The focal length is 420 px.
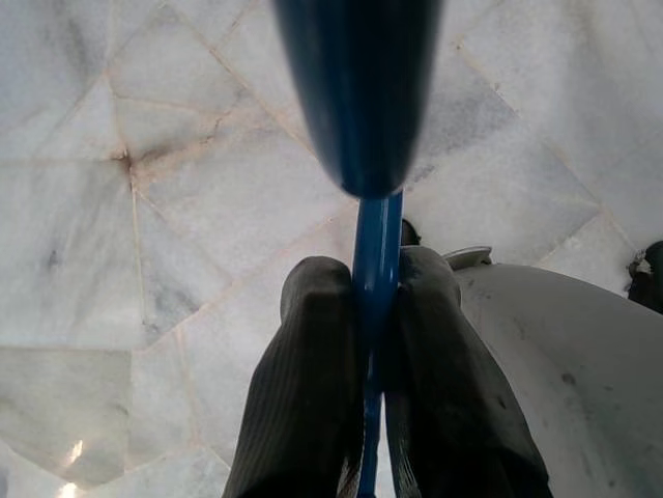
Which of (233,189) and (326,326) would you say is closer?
(326,326)

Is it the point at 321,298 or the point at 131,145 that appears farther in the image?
the point at 131,145

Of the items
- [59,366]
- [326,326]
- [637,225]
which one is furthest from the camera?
[59,366]

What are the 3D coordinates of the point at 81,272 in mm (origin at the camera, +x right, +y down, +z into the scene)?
(-419, 39, 693)

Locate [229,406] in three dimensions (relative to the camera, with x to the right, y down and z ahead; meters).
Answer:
(-0.171, 0.255, 0.681)

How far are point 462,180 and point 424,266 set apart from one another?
551 mm

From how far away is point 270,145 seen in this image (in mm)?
628

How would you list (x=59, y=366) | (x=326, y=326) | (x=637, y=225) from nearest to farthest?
1. (x=326, y=326)
2. (x=637, y=225)
3. (x=59, y=366)

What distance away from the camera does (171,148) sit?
64.9 centimetres

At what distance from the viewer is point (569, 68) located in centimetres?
57.9

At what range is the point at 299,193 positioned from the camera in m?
0.629

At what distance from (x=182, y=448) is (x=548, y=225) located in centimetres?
67.7

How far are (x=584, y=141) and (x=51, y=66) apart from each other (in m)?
0.816

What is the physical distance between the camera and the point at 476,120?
0.596 meters

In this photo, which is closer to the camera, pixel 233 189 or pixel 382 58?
pixel 382 58

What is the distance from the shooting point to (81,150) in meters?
0.673

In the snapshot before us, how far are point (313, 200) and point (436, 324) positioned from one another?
1.859 ft

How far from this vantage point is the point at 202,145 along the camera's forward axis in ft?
2.107

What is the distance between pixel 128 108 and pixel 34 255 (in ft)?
0.980

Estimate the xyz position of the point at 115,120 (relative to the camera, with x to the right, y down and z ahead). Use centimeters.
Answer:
(-34.5, -20.1, 65.9)

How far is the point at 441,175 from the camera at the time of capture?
1.987 feet

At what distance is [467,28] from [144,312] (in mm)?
651

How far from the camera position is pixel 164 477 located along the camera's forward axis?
0.721m
